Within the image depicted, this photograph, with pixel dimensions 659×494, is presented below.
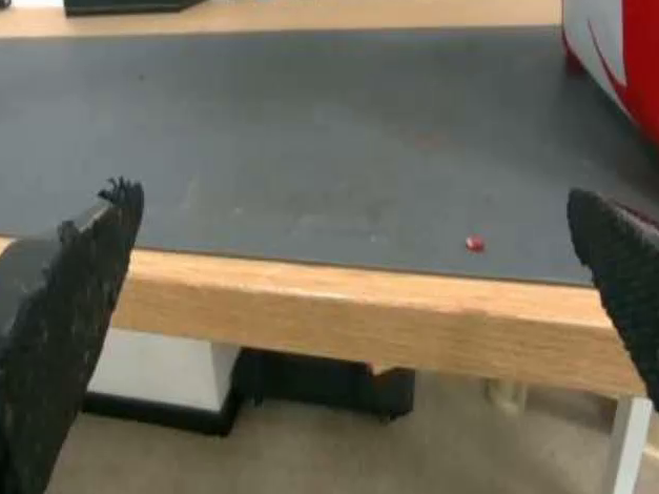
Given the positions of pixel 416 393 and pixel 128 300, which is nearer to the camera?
pixel 128 300

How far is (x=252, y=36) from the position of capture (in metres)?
0.575

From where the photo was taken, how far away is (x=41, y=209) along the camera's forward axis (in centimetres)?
28.7

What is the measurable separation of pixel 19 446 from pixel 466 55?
0.451 metres

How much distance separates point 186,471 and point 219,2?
0.774 m

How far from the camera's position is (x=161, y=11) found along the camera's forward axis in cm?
76.3

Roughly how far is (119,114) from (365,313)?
273 mm

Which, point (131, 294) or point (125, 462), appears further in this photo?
point (125, 462)

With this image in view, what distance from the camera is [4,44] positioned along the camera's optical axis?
638mm

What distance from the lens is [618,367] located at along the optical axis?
0.205 m

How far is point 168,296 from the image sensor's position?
0.241 m

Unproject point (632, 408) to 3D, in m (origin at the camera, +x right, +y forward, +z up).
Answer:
(0.484, 0.840, -0.192)

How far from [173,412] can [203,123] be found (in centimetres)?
98.6

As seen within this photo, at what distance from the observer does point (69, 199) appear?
29.2cm

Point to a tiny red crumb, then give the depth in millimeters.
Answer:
[473, 244], 236 millimeters

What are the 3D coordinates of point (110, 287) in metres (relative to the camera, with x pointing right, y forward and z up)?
(-0.047, 0.109, -0.006)

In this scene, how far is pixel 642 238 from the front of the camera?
0.102 meters

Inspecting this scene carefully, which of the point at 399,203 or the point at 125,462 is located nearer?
the point at 399,203
